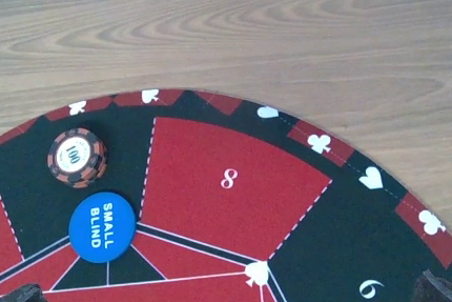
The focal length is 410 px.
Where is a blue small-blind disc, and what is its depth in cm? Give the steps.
Location: (101, 229)
Endpoints: (102, 192), (102, 262)
Apparent size = 262 − 192 = 70 px
True size ≈ 4.8 cm
Depth = focal length × true size / apparent size = 410 × 4.8 / 70 = 28.1 cm
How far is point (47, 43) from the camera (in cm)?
35.0
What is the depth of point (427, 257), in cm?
24.0
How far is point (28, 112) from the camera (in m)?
0.330
